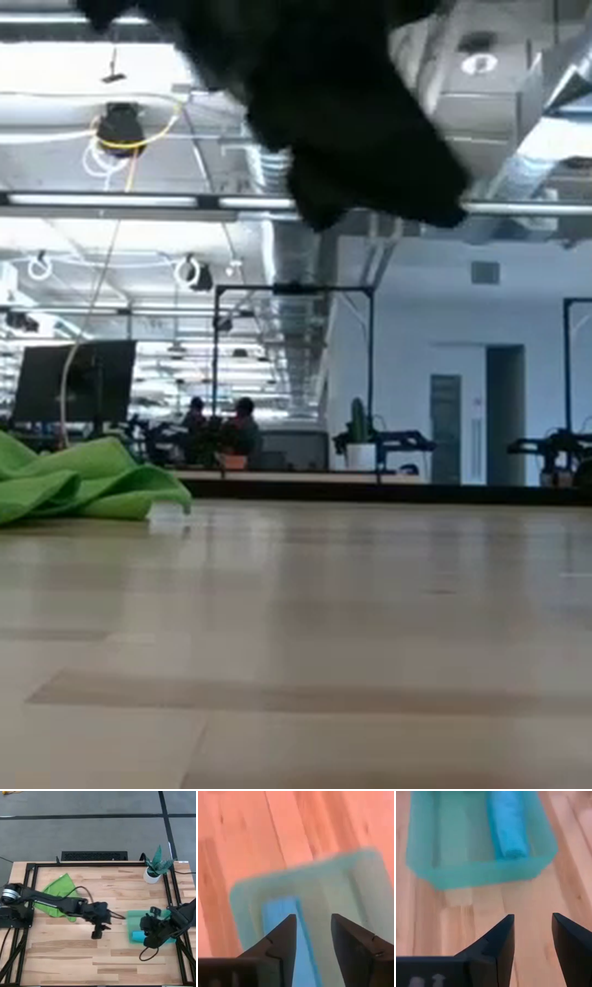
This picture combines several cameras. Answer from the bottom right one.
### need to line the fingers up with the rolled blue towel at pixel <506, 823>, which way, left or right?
I'd say left.

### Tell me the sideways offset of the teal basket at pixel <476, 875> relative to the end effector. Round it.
0.06 meters left to line up with the teal basket at pixel <476, 875>.

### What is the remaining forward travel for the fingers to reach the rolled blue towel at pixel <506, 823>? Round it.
That'd be 0.20 meters.

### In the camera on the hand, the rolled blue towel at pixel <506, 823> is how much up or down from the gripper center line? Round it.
Roughly 0.06 meters up.

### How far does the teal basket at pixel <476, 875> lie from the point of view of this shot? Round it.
It's 0.24 meters away.

